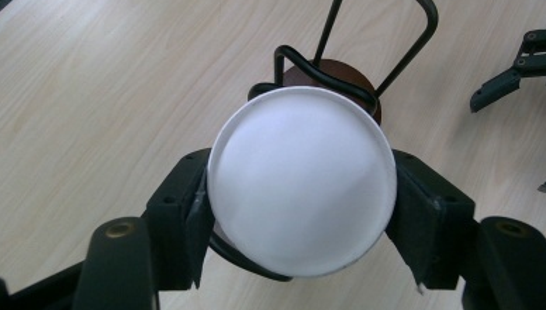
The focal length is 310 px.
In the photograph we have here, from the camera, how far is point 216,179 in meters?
0.085

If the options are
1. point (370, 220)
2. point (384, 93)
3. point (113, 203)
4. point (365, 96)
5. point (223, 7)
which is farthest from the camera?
point (223, 7)

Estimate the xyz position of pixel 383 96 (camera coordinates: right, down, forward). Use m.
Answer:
(0.111, -0.059, 0.307)

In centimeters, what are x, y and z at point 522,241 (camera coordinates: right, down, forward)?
(5.0, 1.7, 6.2)

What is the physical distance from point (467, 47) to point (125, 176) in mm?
372

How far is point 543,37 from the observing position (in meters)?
0.236

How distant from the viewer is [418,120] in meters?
0.301

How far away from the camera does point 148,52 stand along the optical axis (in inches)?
12.27

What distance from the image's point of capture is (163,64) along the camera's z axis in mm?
309

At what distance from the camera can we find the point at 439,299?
0.854 ft

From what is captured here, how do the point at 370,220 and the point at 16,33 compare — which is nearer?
the point at 370,220

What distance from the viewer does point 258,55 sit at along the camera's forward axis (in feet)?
1.033

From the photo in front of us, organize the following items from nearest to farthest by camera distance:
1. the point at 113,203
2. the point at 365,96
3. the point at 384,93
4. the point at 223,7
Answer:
the point at 365,96
the point at 113,203
the point at 384,93
the point at 223,7

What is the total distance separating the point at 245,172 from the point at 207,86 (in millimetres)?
238

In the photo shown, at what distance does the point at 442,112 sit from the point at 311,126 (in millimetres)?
273

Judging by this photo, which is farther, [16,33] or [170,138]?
[16,33]

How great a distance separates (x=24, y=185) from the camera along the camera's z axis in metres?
0.272

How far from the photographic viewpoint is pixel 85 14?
321mm

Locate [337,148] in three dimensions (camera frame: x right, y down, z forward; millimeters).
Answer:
(17, -2, 84)

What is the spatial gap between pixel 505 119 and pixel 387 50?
13.5cm

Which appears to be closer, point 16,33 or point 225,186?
point 225,186

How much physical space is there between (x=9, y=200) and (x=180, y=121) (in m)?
0.167

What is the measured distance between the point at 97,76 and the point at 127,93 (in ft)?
0.122
